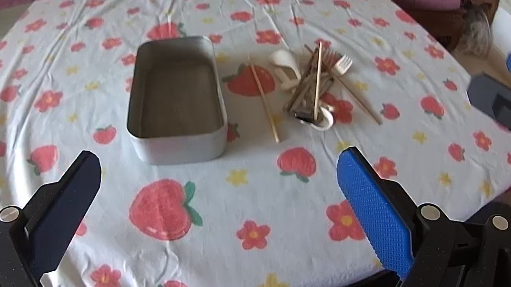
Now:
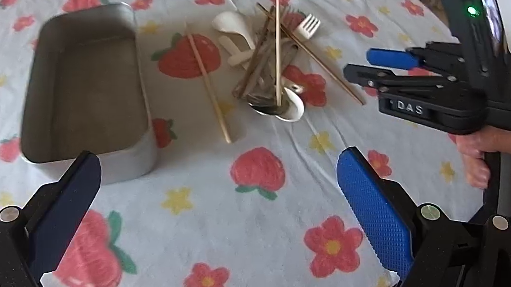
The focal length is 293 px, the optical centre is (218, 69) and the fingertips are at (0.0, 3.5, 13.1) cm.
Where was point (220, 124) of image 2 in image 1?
[272, 129]
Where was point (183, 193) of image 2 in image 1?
[242, 172]
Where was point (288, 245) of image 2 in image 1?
[313, 215]
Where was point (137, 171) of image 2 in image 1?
[211, 154]
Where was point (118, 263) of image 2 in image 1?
[188, 218]
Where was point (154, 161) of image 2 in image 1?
[223, 150]
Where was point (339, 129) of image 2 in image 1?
[359, 140]
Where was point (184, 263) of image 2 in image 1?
[238, 220]
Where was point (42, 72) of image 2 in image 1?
[139, 83]
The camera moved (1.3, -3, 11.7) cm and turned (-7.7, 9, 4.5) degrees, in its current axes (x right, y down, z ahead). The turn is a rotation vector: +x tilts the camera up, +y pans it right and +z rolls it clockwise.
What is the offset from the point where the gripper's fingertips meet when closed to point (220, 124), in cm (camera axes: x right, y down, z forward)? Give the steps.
In image 1: (272, 129)
Lens distortion: small
Without the rotation = (272, 129) rotated by (7.7, -9, -4.5) degrees = (228, 86)
Parallax in y = 86 − 124 = -38 px
Pixels from centre = 86 − 69 = 17 px
Depth = (focal length × move down − pixels from centre × move ahead) ÷ parallax = (293 × (-3) − 17 × 11.7) ÷ (-38) = (-879 − 198.9) ÷ (-38) = -1077.9 ÷ (-38) = 28.4 cm
Right of the camera = (x − centre x) × depth ÷ focal length = (220 − 218) × 28.4 ÷ 293 = 0.2 cm
Down from the camera = (y − centre y) × depth ÷ focal length = (124 − 69) × 28.4 ÷ 293 = 5.3 cm
Offset = (right, down, depth) − fingertips = (0.2, 5.3, 28.4) − (0.0, 3.5, 13.1) = (0.2, 1.8, 15.3) cm
Between the fingers? no
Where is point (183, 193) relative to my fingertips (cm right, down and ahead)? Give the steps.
In image 1: (242, 172)
Lens distortion: small
Without the rotation = (242, 172) rotated by (7.7, -9, -4.5) degrees = (202, 129)
Parallax in y = 129 − 193 = -64 px
Pixels from centre = 129 − 69 = 60 px
Depth = (focal length × move down − pixels from centre × move ahead) ÷ parallax = (293 × (-3) − 60 × 11.7) ÷ (-64) = (-879 − 702) ÷ (-64) = -1581 ÷ (-64) = 24.7 cm
Right of the camera ≈ -3.2 cm
Down from the camera ≈ 11.2 cm
Offset = (right, down, depth) − fingertips = (-3.2, 11.2, 24.7) − (0.0, 3.5, 13.1) = (-3.2, 7.7, 11.6) cm
Between the fingers? no
